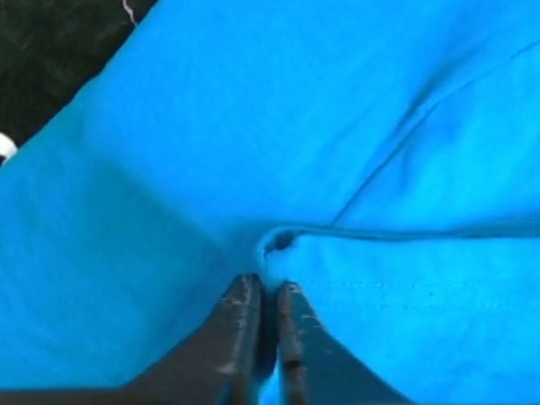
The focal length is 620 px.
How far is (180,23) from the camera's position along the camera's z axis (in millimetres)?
143

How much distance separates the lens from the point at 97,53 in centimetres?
15.5

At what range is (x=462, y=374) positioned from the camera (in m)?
0.17

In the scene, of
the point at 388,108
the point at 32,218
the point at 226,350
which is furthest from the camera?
the point at 388,108

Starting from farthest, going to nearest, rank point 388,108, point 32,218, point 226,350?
point 388,108, point 32,218, point 226,350

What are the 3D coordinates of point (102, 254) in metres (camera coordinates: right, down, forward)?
(-0.039, 0.012, 0.145)

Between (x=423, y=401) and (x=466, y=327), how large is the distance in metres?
0.02

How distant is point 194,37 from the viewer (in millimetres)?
144

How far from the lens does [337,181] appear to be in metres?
0.16

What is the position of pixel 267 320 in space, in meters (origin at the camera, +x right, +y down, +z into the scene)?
(0.000, 0.021, 0.111)

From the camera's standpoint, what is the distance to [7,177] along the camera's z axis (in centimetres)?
14.0

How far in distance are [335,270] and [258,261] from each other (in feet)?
0.07

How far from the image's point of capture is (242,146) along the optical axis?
150mm

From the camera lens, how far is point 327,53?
6.03 inches

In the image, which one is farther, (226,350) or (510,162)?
(510,162)

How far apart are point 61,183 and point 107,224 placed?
1.4 cm

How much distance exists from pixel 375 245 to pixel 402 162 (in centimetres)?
2.3

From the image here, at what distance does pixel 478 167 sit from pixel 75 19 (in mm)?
111

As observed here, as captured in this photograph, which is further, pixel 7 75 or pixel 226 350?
pixel 7 75

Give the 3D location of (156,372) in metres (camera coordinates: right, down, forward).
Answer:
(-0.016, 0.024, 0.086)

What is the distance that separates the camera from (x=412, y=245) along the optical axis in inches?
6.27

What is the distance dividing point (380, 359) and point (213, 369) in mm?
88

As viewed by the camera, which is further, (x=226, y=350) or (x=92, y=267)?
(x=92, y=267)
